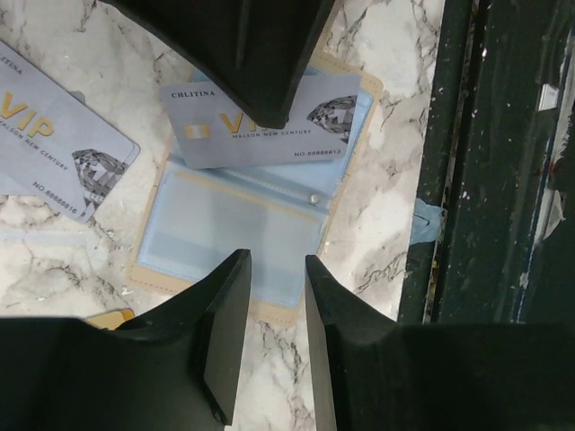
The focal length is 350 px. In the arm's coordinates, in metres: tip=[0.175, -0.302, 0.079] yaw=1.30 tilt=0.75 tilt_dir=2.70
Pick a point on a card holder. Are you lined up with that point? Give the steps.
Card holder: at (268, 210)
Going straight down, the gripper lands at: (262, 236)
Offset right in the image ≈ 0.003 m
Offset up in the image ≈ 0.015 m
Image right, in the arm's axes = (cos(yaw), sin(yaw)) = (cos(1.30), sin(1.30)) = (0.267, 0.964)
Image up, in the arm's axes = (-sin(yaw), cos(yaw)) = (-0.964, 0.267)
Move = offset right × image right + offset up × image up = 0.003 × (0.267, 0.964) + 0.015 × (-0.964, 0.267) = (-0.014, 0.007) m
Goal = tip + move = (0.175, -0.302) + (-0.014, 0.007) = (0.161, -0.295) m
Length of the move = √((-0.014)² + 0.007²) = 0.016 m
Lined up (within 0.02 m)? 0.016 < 0.02, so yes
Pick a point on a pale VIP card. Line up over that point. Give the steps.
Pale VIP card: at (65, 154)
Going straight down, the gripper lands at: (262, 236)
Offset right in the image ≈ -0.105 m
Offset up in the image ≈ 0.048 m
Image right, in the arm's axes = (cos(yaw), sin(yaw)) = (cos(1.30), sin(1.30)) = (0.267, 0.964)
Image up, in the arm's axes = (-sin(yaw), cos(yaw)) = (-0.964, 0.267)
Move = offset right × image right + offset up × image up = -0.105 × (0.267, 0.964) + 0.048 × (-0.964, 0.267) = (-0.074, -0.088) m
Goal = tip + move = (0.175, -0.302) + (-0.074, -0.088) = (0.101, -0.390) m
Length of the move = √((-0.074)² + (-0.088)²) = 0.115 m
Already lined up (within 0.02 m)? 0.115 ≥ 0.02, so no
